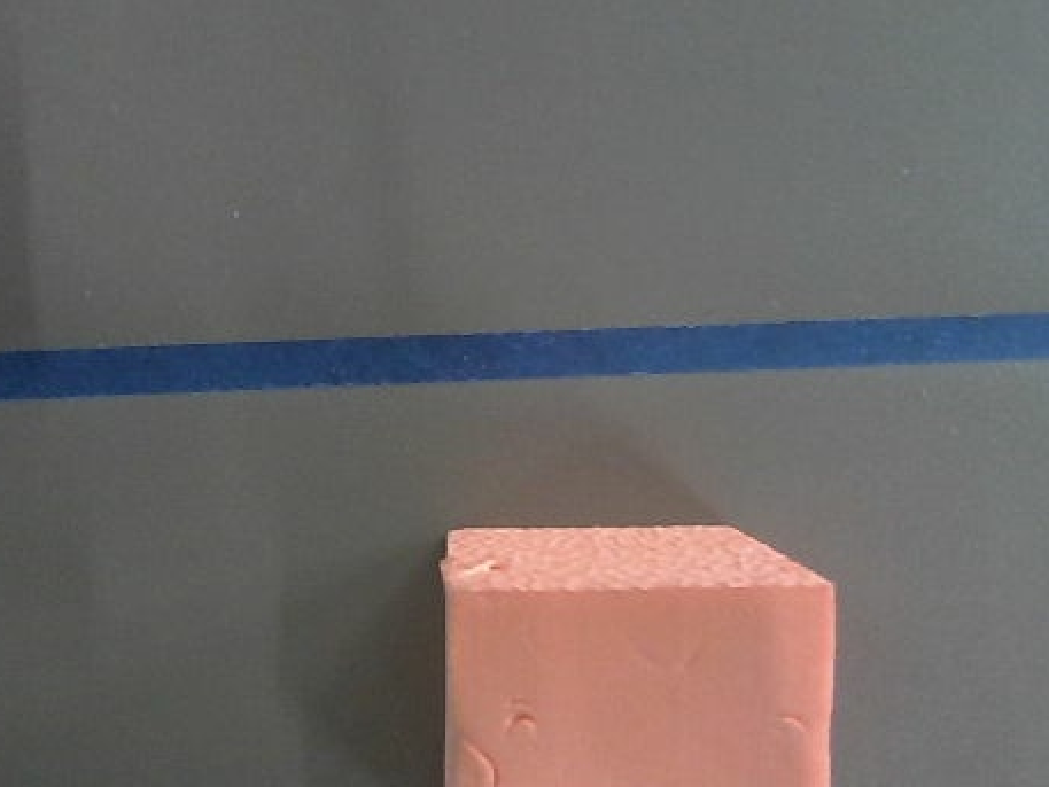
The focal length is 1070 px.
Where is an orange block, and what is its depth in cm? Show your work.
Pixel: (643, 673)
Endpoints: (448, 721), (827, 721)
Apparent size = 827 − 448 = 379 px
True size ≈ 5.6 cm
Depth = focal length × true size ÷ apparent size = 1070 × 5.6 ÷ 379 = 15.8 cm
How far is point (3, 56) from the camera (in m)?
0.21
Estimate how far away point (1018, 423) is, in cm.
22.5
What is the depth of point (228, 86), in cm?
21.5
